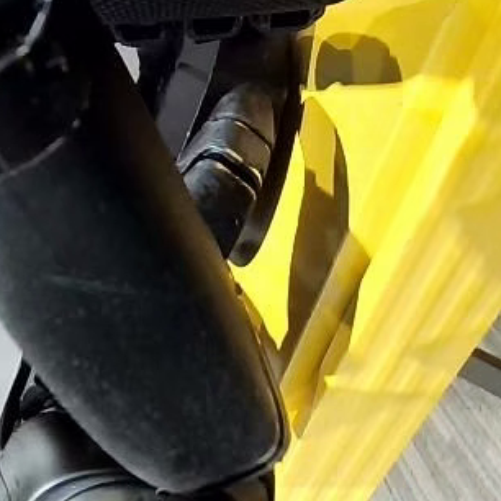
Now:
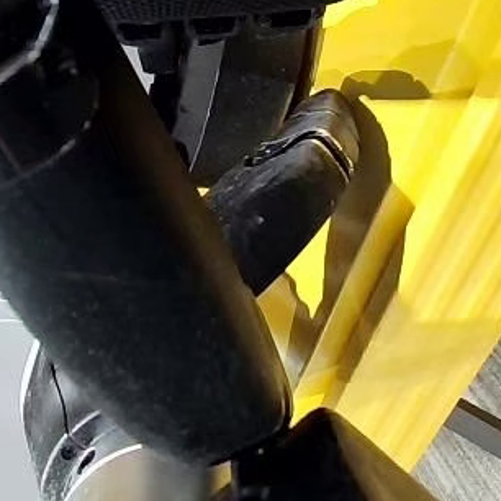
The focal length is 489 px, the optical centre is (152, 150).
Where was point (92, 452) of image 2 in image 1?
hidden
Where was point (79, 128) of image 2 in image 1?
on the gripper
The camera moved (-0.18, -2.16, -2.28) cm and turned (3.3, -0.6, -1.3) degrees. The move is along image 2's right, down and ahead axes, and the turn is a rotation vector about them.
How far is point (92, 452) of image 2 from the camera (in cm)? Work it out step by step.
Same point in image 1: hidden, so can't triangulate
Depth by eye ~ 11.5 cm
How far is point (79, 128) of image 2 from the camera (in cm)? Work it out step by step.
Same point in image 1: it moves with the camera, so can't triangulate
Depth by eye ~ 5.4 cm
